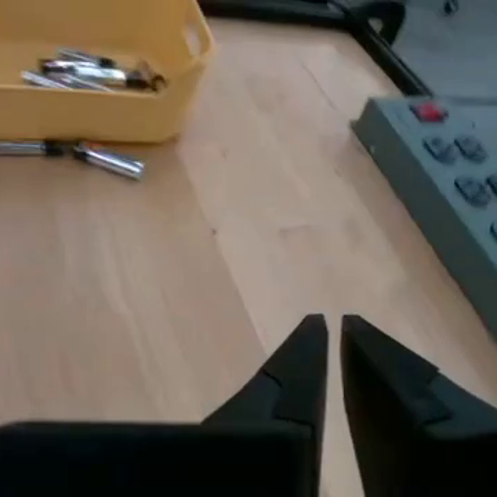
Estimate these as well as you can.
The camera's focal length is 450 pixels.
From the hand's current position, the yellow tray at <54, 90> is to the left.
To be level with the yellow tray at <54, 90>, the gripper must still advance 18.9 cm.
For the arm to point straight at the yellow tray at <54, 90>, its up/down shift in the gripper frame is 5.2 cm up.
